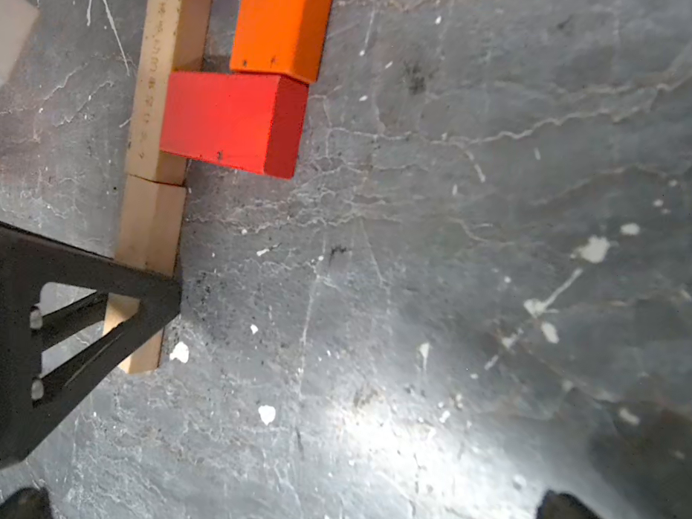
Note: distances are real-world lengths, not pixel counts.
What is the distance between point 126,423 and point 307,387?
0.116 m

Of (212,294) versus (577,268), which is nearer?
(577,268)

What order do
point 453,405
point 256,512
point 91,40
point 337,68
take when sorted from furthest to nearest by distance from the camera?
point 91,40 → point 256,512 → point 337,68 → point 453,405

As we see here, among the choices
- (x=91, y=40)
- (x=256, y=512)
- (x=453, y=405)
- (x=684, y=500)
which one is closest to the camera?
(x=684, y=500)

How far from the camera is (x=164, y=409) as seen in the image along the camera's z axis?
214 mm

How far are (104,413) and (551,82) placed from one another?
23.7 centimetres

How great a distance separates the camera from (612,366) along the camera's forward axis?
11.7 cm

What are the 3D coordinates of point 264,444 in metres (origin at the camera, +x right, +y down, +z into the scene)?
(-0.030, 0.061, 0.179)

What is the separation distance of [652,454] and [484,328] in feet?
0.134

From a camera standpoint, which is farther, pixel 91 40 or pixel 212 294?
pixel 91 40

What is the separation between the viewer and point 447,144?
13.8 cm

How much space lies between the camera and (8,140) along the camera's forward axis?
32.6 centimetres

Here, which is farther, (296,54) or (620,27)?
(296,54)

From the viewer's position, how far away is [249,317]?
184mm

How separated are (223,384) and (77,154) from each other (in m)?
0.160

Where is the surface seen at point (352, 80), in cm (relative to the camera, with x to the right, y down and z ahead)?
(0.1, -5.3, 15.6)

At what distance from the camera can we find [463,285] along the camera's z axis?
5.35 inches

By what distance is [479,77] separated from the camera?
0.434 ft

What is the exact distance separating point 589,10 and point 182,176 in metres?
0.155

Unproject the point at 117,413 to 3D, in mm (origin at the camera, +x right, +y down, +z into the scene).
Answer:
(-112, 69, 237)

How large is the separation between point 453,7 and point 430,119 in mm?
29

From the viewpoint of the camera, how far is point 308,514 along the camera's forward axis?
0.167 metres

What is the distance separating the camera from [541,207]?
0.408ft
